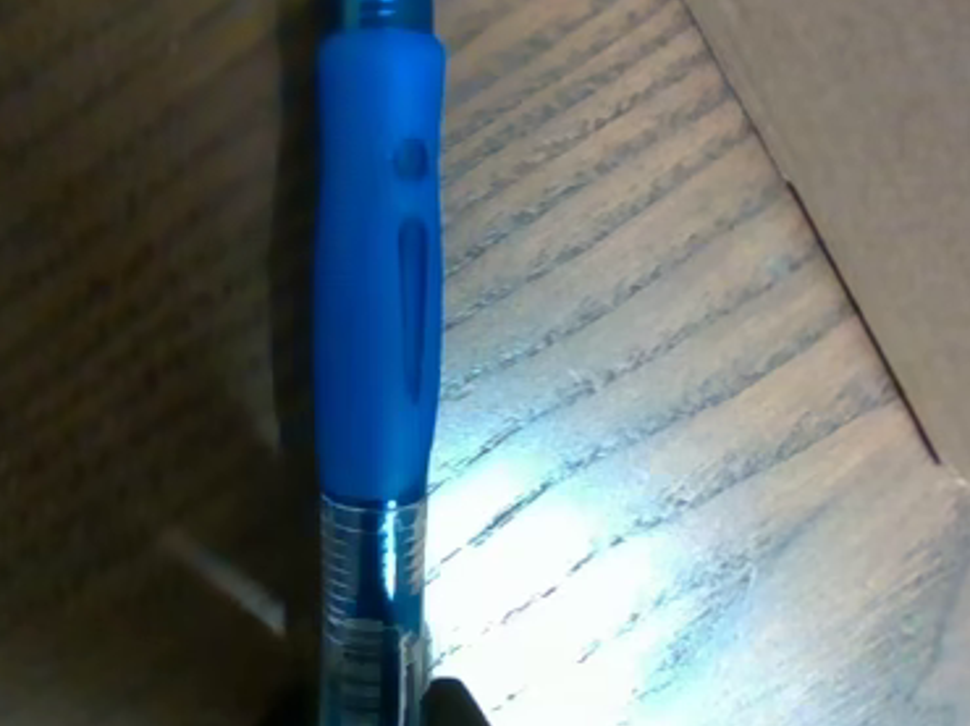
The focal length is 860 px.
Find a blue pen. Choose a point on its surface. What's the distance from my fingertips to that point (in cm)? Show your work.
Where the fingertips would meet: pixel (353, 724), depth ~ 9.5 cm
Blue pen: pixel (384, 53), depth ~ 7.1 cm
Forward = object depth - fingertip depth = 7.1 - 9.5 = -2.4 cm
Right of the fingertips ~ 0.3 cm
Down from the fingertips ~ -6.4 cm
Distance = sqrt(forward**2 + right**2 + down**2) = sqrt((-2.4)**2 + 0.3**2 + (-6.4)**2) = 6.8 cm
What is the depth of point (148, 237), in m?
0.077
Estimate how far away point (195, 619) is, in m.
0.089
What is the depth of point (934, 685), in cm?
11.7
